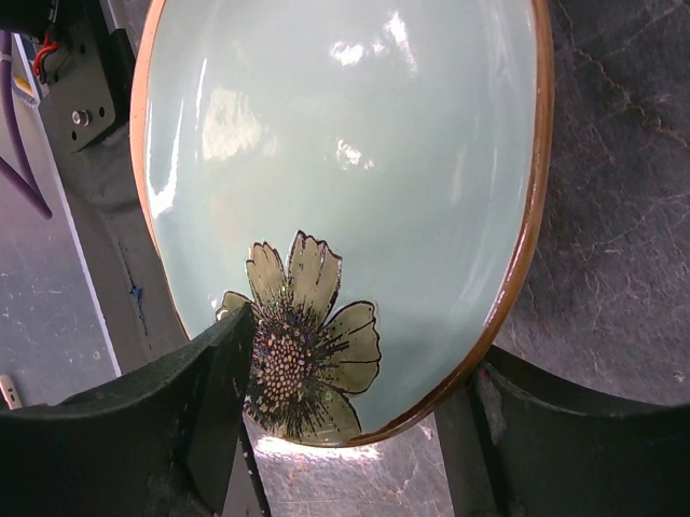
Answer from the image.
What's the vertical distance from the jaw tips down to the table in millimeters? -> 42 millimeters
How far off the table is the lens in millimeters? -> 159 millimeters
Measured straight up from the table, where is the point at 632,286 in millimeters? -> 0 millimeters
